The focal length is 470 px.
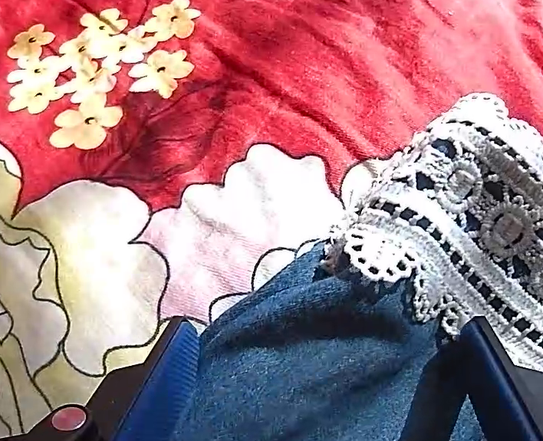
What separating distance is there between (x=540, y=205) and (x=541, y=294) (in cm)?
2.4

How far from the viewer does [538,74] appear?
171 millimetres

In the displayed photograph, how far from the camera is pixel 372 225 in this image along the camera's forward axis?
113 millimetres

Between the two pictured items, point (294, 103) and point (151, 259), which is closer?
point (151, 259)

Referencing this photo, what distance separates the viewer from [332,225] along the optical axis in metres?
0.134

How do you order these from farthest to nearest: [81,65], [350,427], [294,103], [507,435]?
[81,65]
[294,103]
[350,427]
[507,435]

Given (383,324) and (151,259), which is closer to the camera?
(383,324)

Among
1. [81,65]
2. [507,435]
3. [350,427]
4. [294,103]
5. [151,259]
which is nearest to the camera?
[507,435]

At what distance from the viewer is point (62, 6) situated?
210 mm

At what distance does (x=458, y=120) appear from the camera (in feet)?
0.394

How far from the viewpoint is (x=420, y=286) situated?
0.352 feet

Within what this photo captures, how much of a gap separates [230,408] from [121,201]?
0.078 m

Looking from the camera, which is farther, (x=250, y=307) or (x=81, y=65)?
(x=81, y=65)

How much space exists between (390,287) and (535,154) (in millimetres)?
59

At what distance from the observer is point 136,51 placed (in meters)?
0.188

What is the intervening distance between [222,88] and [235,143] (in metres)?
0.028

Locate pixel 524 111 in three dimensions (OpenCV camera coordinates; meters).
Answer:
(0.095, -0.041, 0.157)

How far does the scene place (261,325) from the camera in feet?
0.357

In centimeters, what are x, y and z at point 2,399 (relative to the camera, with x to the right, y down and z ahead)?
(-8.0, 5.2, 11.5)

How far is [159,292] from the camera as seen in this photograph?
0.425ft

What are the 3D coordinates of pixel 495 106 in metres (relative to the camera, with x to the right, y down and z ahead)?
(0.065, -0.034, 0.125)

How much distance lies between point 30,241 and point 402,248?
0.117 metres

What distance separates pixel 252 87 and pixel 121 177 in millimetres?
56
